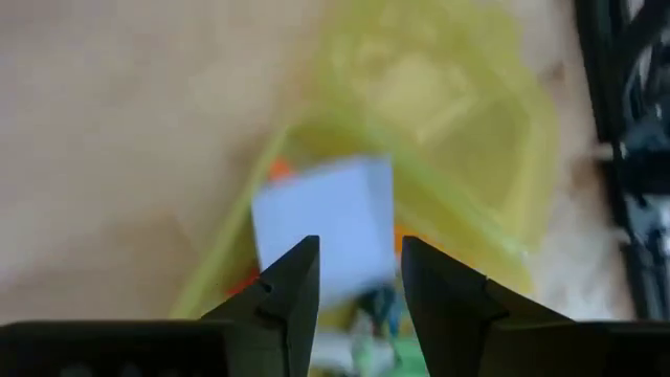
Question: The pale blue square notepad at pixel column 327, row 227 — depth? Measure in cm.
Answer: 16.1 centimetres.

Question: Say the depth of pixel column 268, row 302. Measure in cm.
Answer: 6.4 centimetres.

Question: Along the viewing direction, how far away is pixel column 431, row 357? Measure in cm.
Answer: 8.4 centimetres.

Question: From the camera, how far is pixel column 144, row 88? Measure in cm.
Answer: 14.0 centimetres.

